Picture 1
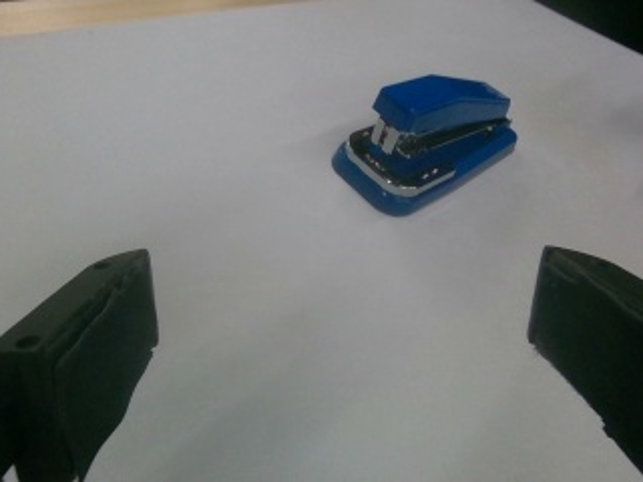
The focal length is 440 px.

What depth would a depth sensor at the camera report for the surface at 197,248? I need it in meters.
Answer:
~0.197 metres
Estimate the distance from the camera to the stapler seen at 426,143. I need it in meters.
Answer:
~0.246 metres
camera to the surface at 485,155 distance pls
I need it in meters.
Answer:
~0.280 metres
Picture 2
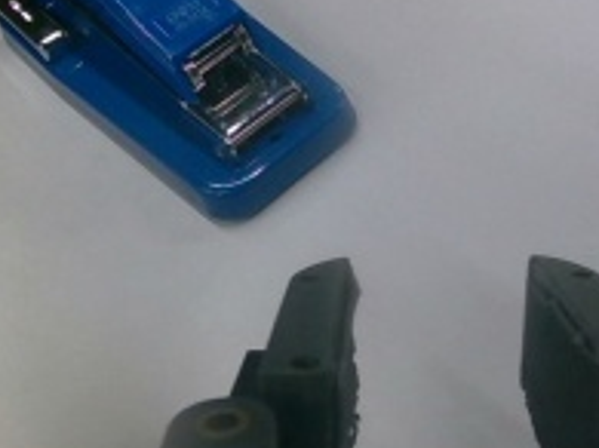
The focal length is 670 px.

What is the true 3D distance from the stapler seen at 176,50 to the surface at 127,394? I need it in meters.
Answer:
~0.081 metres
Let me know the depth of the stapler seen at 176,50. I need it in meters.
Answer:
~0.166 metres
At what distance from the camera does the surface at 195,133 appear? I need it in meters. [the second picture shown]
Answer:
~0.181 metres
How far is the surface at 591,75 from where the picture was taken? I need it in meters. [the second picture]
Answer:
~0.177 metres
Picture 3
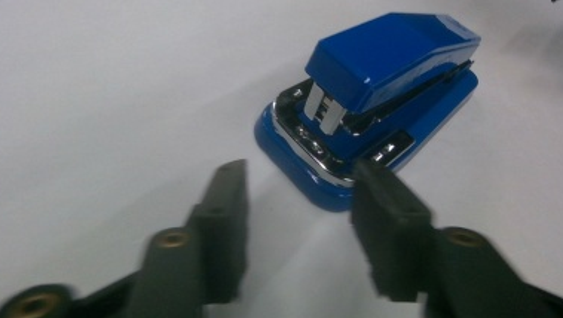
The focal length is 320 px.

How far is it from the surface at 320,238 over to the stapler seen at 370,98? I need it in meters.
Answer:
~0.056 metres
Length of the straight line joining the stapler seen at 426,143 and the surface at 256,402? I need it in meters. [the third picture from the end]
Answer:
~0.165 metres
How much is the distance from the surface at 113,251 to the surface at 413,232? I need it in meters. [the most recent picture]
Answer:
~0.093 metres
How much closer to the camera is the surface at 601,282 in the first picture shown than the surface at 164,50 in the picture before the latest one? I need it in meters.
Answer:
0.088 metres
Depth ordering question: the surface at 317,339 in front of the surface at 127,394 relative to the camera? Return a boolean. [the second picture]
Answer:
true
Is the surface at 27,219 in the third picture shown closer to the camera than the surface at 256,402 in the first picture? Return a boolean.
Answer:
true
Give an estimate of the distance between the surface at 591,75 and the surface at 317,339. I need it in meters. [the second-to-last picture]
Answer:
~0.135 metres
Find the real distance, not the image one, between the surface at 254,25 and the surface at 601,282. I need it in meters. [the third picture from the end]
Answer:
~0.342 metres
